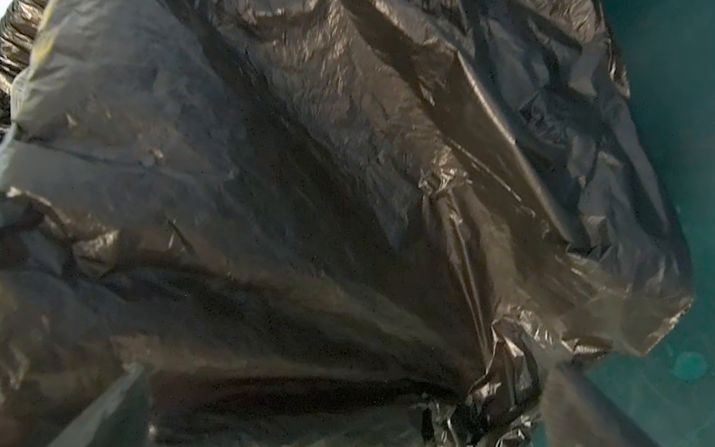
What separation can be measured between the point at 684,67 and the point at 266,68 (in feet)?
1.077

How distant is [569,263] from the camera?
236 millimetres

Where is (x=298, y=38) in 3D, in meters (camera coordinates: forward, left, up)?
(0.206, 0.029, 0.085)

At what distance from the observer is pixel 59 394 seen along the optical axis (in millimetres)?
119

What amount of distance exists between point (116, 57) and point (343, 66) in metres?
0.110

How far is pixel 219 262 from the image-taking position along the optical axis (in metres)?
0.151

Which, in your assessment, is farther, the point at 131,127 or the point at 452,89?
the point at 452,89

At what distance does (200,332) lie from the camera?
0.148 m

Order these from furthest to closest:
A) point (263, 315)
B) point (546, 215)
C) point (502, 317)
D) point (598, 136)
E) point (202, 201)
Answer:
point (502, 317)
point (598, 136)
point (546, 215)
point (263, 315)
point (202, 201)

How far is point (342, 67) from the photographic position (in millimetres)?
216

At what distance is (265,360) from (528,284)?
16.8cm

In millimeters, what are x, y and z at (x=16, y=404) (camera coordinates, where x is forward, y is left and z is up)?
(112, 83, -40)

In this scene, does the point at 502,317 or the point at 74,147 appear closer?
the point at 74,147

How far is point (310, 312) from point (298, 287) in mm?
14

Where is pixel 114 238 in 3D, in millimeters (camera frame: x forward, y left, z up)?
(126, 70, -3)

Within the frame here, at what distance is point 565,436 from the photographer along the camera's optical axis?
93 mm

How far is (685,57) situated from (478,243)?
23.9cm

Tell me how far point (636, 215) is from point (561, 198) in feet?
0.131

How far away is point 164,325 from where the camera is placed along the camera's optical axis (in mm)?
138

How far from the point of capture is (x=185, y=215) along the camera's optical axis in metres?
0.141

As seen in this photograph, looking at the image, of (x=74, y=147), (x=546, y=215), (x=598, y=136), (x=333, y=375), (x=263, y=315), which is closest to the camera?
(x=74, y=147)

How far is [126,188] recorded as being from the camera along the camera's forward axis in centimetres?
12.9

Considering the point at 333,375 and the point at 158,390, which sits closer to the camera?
the point at 158,390
